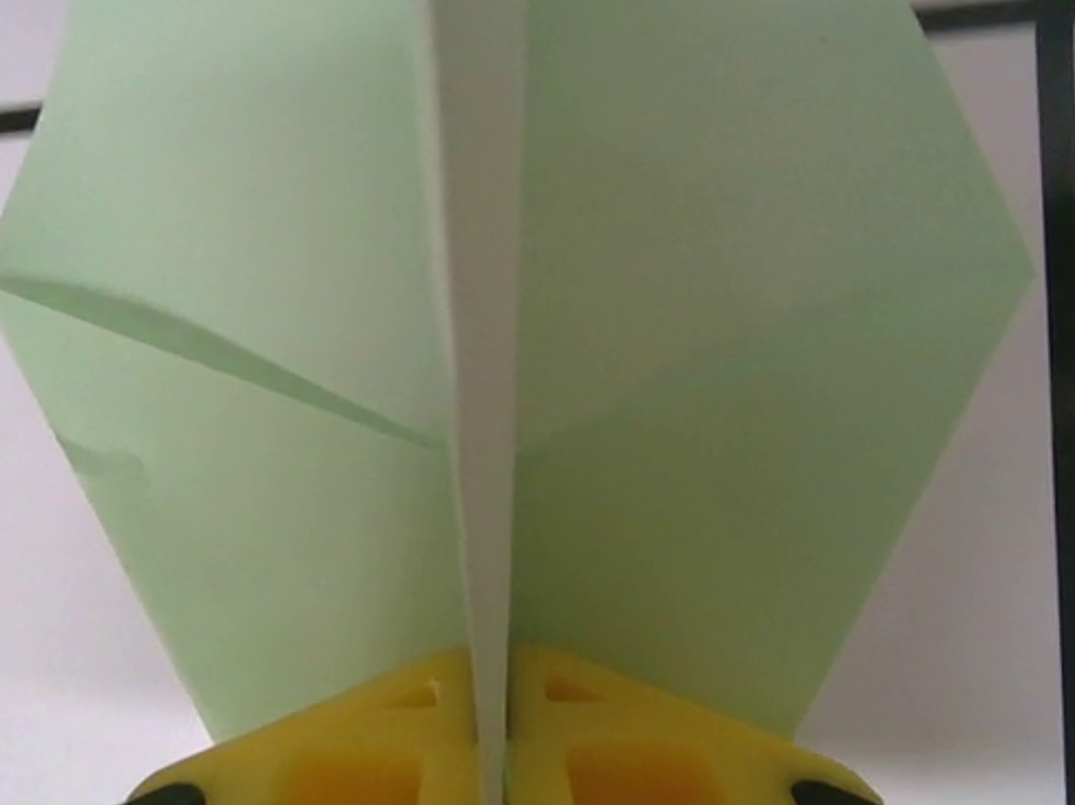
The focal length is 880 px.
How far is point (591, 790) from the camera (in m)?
0.069
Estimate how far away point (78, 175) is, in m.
0.115
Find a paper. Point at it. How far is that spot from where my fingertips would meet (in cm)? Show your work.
Where the fingertips would meet: at (494, 694), depth ~ 9.3 cm
Paper: at (414, 98), depth ~ 10.6 cm
Ahead = object depth - fingertip depth = 10.6 - 9.3 = 1.3 cm
Right of the fingertips ~ -0.9 cm
Down from the fingertips ~ -6.8 cm
Straight-line distance = sqrt(ahead**2 + right**2 + down**2) = sqrt(1.3**2 + (-0.9)**2 + (-6.8)**2) = 7.0 cm
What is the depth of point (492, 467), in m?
0.105
